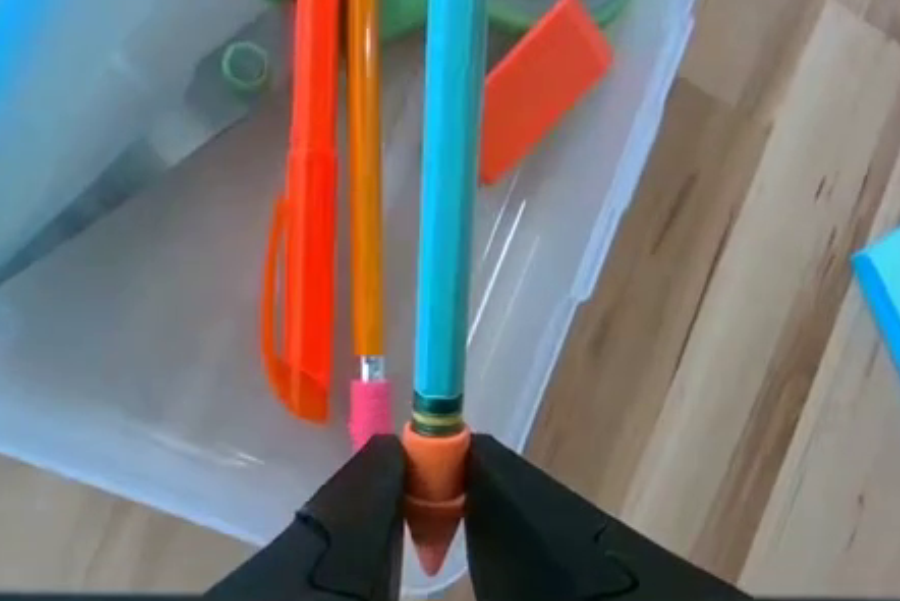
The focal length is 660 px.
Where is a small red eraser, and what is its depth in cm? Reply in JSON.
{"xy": [556, 62], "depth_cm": 16.4}
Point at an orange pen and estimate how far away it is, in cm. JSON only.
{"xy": [304, 223], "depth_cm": 14.7}
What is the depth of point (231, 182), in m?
0.162
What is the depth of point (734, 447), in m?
0.194
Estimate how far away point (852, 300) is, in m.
0.202
